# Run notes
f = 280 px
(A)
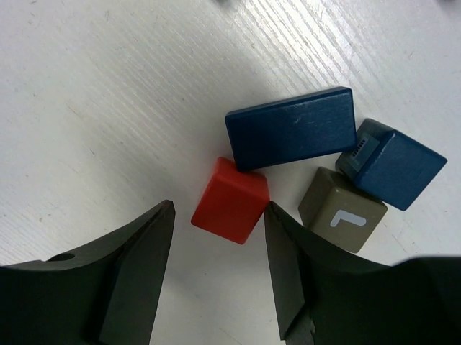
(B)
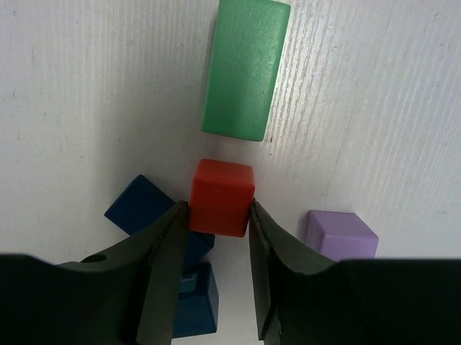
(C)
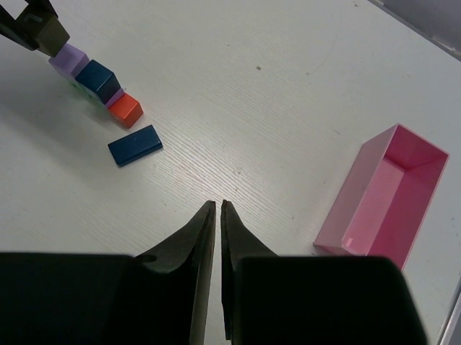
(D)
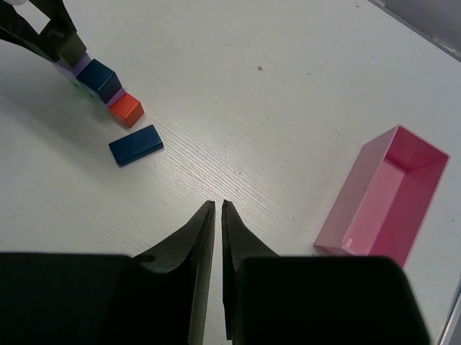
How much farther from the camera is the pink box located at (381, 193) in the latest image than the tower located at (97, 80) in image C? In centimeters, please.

9.1 cm

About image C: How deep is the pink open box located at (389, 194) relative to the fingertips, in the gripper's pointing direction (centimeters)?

14.5 cm

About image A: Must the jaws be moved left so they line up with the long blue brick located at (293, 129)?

no

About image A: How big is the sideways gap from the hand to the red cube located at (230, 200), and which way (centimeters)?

right 0.6 cm

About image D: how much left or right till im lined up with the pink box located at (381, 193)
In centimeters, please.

right 21.5 cm

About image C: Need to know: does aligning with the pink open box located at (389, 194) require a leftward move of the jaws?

no

